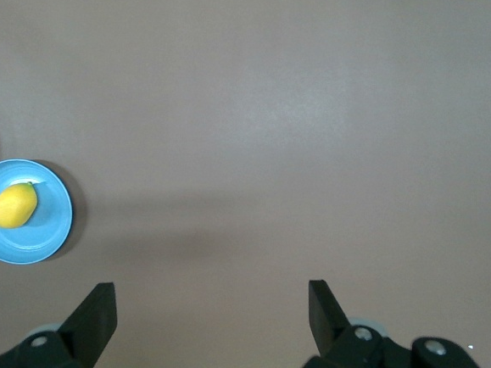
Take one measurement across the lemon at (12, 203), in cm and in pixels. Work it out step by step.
Real size ≈ 6.4 cm
Endpoints: (1, 192), (28, 219)
Apparent size = sqrt((28 - 1)^2 + (219 - 192)^2) = 38 px
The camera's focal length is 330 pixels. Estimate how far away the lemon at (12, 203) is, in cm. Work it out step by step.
Depth = focal length * real size / apparent size = 330 * 6.4 / 38 = 55.6 cm
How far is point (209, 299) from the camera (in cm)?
63.5
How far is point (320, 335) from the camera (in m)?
0.129
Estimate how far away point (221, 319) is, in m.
0.637
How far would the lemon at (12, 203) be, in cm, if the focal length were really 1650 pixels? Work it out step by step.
Depth = focal length * real size / apparent size = 1650 * 6.4 / 38 = 277.9 cm
